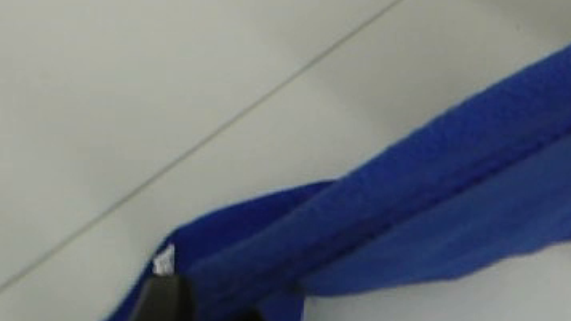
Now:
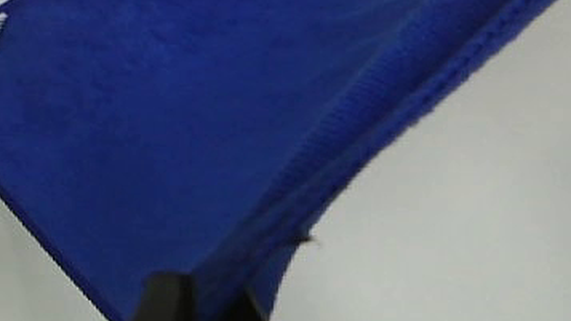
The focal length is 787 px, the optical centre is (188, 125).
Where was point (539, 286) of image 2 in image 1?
out of view
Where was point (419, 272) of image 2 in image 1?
out of view
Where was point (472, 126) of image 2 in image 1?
out of view
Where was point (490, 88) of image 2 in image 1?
out of view
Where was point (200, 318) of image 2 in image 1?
on the gripper
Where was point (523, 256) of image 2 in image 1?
out of view
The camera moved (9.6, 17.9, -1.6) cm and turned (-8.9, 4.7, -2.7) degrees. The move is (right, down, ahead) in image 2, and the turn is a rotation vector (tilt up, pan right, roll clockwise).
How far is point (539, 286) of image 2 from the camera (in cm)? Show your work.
In image 1: out of view, so can't triangulate
Depth: about 47.7 cm
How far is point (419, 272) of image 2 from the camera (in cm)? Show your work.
In image 1: out of view, so can't triangulate
Depth: about 48.3 cm
